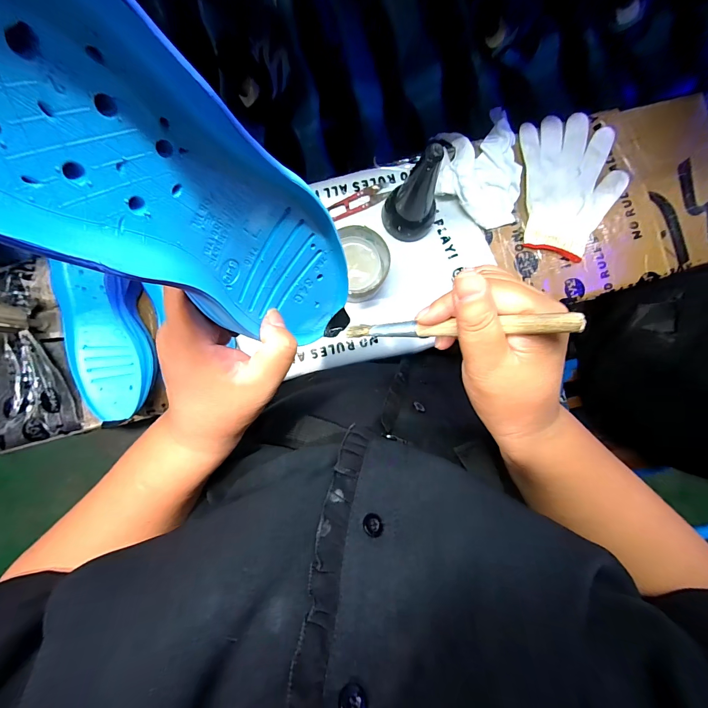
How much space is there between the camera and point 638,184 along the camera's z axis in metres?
0.467

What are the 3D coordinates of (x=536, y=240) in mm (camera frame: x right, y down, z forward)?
(248, -154, 450)

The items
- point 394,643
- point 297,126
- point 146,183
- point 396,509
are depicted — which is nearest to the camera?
point 146,183

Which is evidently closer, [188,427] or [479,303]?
[479,303]

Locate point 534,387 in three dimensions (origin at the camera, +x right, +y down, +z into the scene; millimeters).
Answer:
(104, 19, 190)

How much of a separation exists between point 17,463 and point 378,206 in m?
1.448

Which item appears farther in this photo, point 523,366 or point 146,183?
point 523,366

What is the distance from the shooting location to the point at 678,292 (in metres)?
0.508

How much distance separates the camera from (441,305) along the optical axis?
20.1 cm

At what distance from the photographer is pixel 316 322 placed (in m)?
0.257

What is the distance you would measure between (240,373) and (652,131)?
64.4 centimetres

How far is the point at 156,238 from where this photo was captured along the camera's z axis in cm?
13.0

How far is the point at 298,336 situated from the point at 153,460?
0.130 meters

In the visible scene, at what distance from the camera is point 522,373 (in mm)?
186

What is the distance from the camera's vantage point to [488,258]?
0.453 meters

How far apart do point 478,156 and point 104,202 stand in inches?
19.00

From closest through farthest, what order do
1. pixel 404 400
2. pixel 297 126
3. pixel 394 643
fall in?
pixel 394 643, pixel 404 400, pixel 297 126

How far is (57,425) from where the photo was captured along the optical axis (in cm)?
43.5

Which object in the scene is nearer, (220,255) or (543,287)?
(220,255)

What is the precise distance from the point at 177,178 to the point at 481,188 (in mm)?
442

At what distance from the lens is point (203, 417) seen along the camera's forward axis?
20.6 cm

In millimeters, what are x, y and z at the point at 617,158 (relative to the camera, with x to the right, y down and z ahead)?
(373, -277, 469)

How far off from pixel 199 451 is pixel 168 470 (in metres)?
0.025
